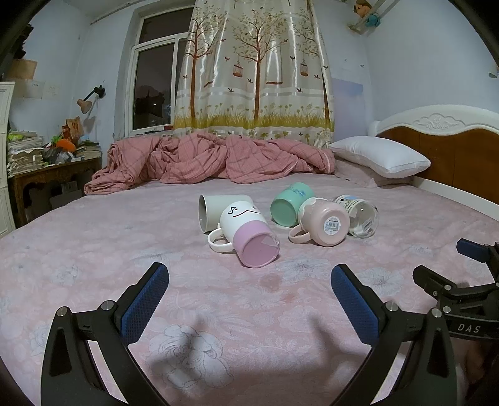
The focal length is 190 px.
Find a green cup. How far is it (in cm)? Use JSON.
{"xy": [284, 207], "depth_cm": 42.0}
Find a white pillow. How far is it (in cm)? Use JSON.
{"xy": [392, 160], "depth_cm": 71.0}
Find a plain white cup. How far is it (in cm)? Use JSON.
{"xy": [210, 207], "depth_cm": 37.3}
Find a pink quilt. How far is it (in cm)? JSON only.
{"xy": [200, 155], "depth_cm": 99.5}
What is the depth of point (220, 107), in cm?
118.6
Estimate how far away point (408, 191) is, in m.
0.706
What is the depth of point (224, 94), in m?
1.162
